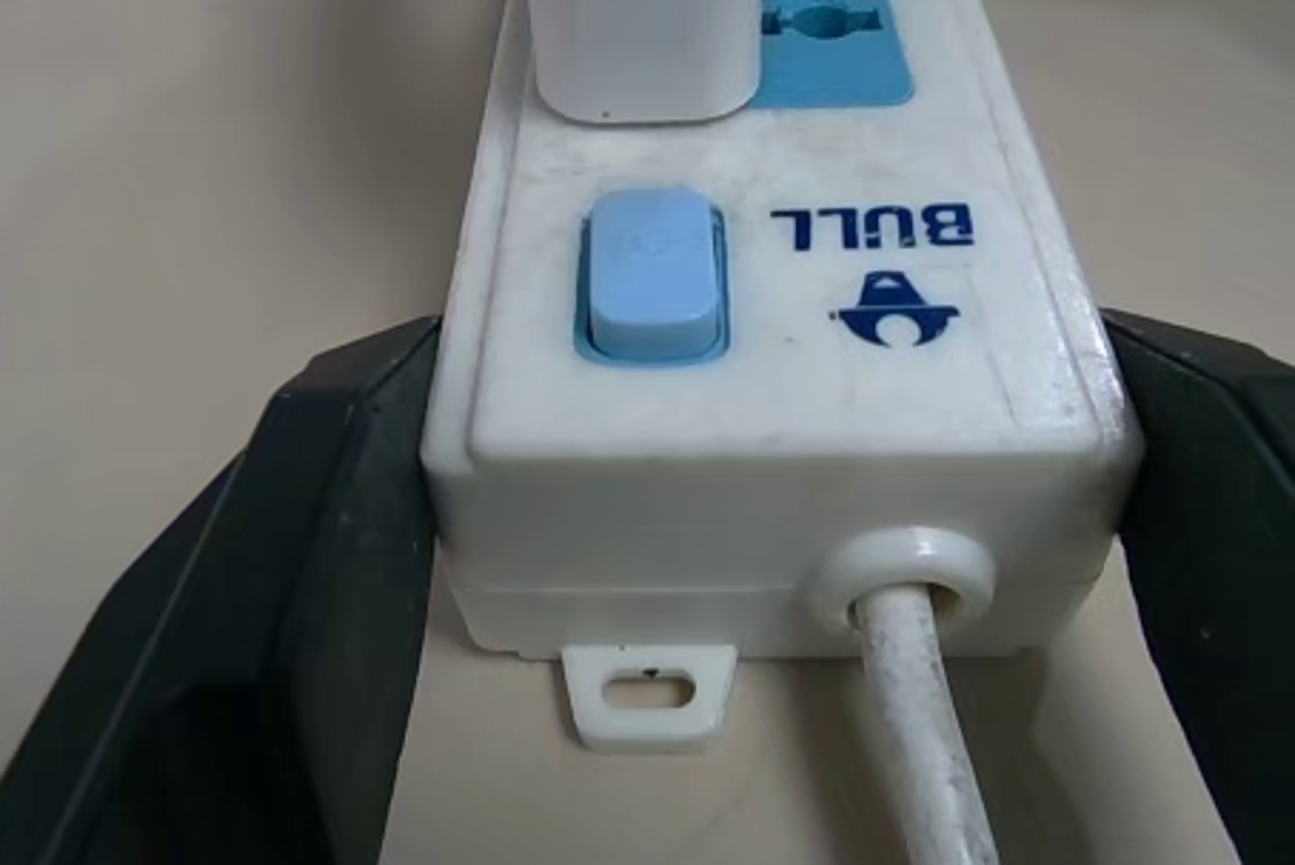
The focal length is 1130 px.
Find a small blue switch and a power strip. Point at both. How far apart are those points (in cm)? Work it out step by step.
Small blue switch: at (651, 261), depth ≈ 9.3 cm
Power strip: at (780, 361), depth ≈ 9.1 cm
Offset in the image plane ≈ 1.3 cm
Depth offset = 9.3 - 9.1 = 0.2 cm
Distance = √(offset in the image plane² + depth offset²) = √(1.3² + 0.2²) = 1.3 cm
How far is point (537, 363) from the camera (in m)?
0.09
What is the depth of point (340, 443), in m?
0.07
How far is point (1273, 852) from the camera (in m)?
0.07
